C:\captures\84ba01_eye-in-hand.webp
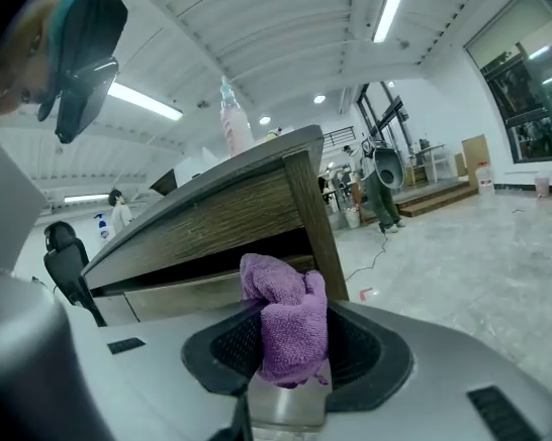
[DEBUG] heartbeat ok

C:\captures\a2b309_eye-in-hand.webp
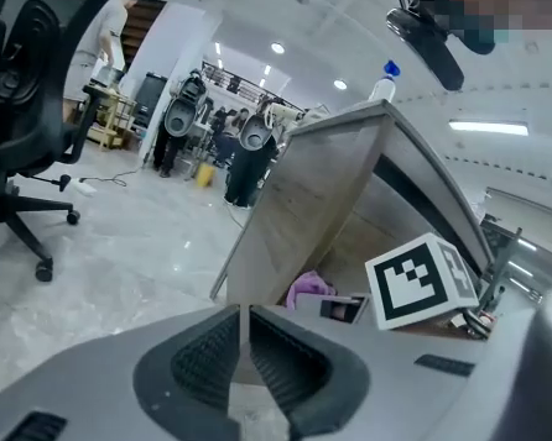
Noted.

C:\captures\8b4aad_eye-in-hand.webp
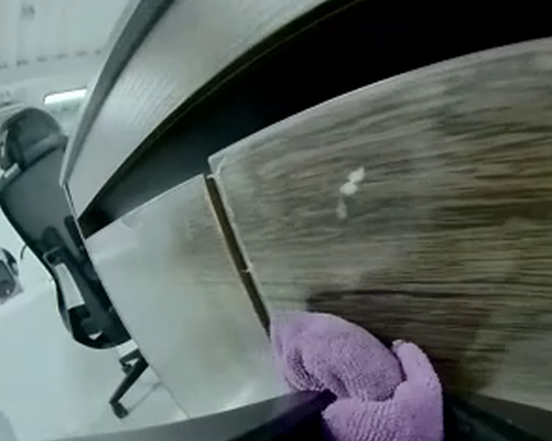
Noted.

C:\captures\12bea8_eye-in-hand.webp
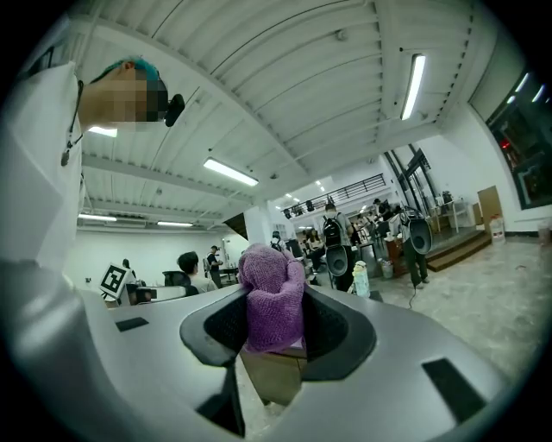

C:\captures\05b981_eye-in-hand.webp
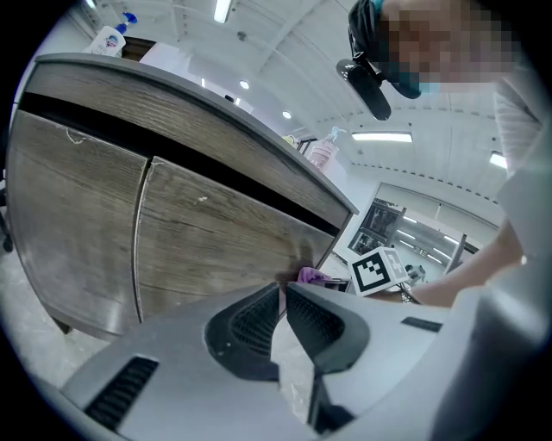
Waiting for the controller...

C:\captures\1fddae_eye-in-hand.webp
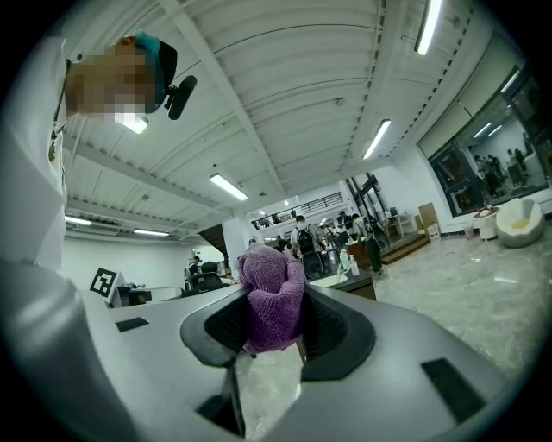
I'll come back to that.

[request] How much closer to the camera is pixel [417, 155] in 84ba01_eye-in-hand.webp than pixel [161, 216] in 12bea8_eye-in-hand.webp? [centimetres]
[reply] 67 cm
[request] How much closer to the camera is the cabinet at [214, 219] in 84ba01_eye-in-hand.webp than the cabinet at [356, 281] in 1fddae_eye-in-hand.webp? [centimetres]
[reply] 77 cm
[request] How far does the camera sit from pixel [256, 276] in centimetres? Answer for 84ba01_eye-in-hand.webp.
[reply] 11 cm
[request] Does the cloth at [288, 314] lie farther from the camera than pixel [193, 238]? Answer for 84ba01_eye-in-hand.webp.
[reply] no
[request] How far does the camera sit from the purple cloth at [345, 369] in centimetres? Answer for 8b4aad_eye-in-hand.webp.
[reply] 9 cm
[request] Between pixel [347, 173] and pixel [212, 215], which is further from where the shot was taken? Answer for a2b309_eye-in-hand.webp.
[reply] pixel [212, 215]
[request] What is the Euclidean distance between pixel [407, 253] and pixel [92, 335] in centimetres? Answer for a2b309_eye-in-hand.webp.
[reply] 71 cm
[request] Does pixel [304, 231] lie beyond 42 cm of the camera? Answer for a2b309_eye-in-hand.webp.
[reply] no
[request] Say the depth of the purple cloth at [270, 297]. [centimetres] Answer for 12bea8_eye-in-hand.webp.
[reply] 8 cm
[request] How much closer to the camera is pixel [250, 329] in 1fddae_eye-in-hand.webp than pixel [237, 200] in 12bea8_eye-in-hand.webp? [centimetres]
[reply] 348 cm
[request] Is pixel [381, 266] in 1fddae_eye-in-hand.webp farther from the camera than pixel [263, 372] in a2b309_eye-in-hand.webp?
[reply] yes
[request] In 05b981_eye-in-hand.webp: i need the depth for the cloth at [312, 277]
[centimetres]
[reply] 29 cm
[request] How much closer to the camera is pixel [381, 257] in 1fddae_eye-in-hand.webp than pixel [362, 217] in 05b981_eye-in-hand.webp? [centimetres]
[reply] 50 cm
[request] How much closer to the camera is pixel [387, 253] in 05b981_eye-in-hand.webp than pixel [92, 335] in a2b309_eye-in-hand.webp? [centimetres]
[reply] 15 cm
